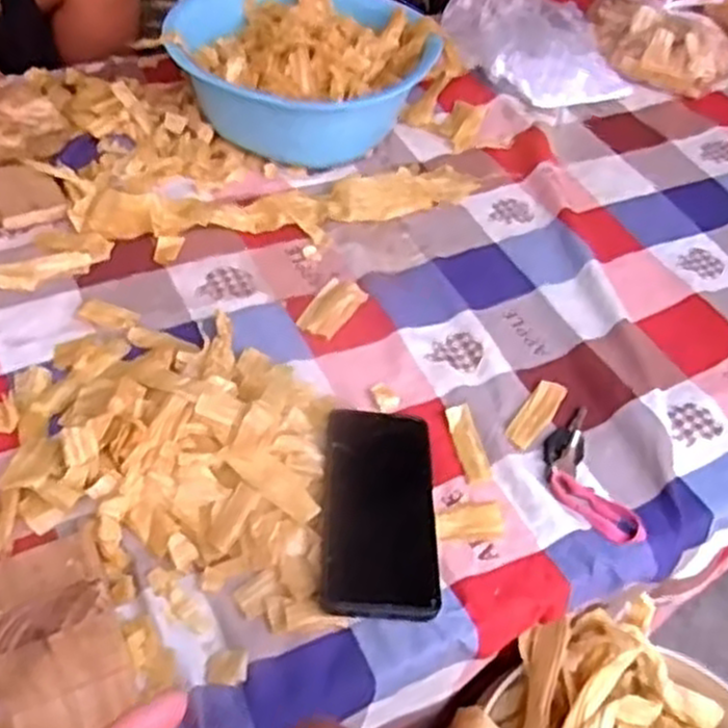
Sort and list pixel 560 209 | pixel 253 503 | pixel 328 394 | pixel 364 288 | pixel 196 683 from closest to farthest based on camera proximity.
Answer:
pixel 196 683 → pixel 253 503 → pixel 328 394 → pixel 364 288 → pixel 560 209

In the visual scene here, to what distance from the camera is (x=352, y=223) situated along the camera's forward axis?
2.552 feet

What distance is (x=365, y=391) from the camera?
64.8 centimetres

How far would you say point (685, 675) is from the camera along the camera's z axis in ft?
2.220

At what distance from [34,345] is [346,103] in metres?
0.356

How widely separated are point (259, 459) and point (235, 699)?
6.25 inches

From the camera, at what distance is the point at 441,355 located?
26.66 inches

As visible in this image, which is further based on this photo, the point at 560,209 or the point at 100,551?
the point at 560,209

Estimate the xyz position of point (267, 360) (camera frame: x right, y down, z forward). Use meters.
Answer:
(-0.077, -0.003, 0.660)

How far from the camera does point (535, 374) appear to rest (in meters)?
0.678

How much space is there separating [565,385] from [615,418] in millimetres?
46

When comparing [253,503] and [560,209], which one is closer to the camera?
[253,503]

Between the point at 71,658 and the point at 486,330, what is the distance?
41.2cm

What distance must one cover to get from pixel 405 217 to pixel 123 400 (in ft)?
1.121

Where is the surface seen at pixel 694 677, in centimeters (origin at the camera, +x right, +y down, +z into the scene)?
(27.0, 25.6, 67.4)

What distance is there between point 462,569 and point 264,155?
48.0 cm

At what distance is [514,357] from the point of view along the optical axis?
27.15 inches

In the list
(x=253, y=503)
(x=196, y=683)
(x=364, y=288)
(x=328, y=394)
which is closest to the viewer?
(x=196, y=683)

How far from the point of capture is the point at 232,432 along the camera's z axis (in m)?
0.585

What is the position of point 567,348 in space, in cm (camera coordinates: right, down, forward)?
(17.3, -1.3, 69.5)

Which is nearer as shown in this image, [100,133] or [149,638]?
[149,638]

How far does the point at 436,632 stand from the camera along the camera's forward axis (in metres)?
0.524

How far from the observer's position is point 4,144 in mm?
751
